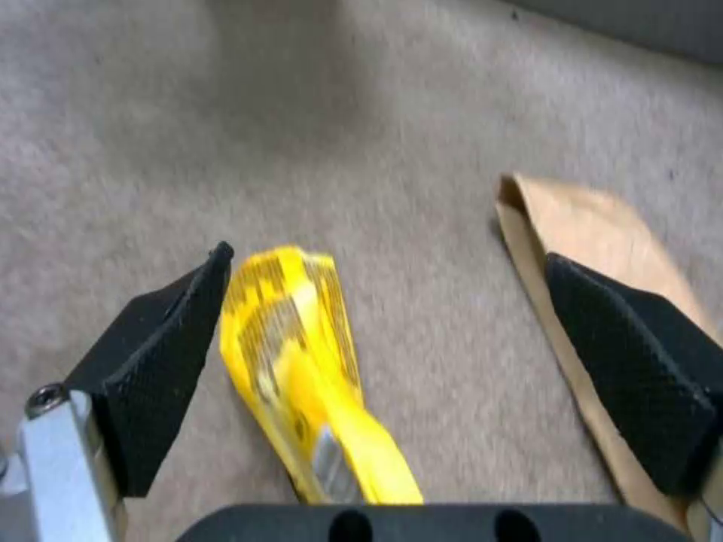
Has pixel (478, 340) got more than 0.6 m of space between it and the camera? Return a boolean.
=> False
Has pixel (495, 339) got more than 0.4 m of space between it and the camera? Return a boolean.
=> False
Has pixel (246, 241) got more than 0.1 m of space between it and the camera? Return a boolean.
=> True
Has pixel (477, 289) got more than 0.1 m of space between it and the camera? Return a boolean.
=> True
